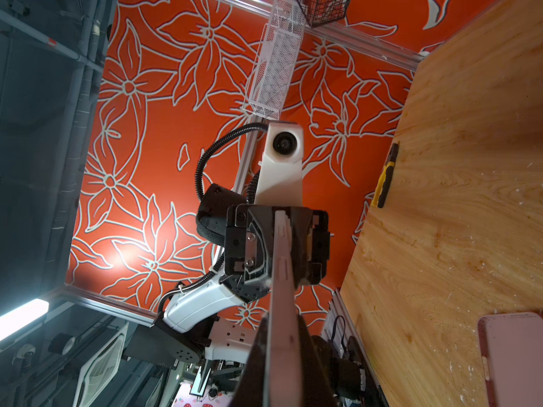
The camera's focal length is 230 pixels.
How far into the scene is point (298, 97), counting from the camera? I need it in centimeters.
72.5 centimeters

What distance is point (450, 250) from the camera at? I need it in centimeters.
35.6 centimeters

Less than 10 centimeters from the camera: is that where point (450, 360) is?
No

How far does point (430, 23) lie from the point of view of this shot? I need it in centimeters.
53.5 centimeters

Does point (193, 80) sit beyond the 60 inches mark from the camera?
No

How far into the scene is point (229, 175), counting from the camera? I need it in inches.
30.1 inches

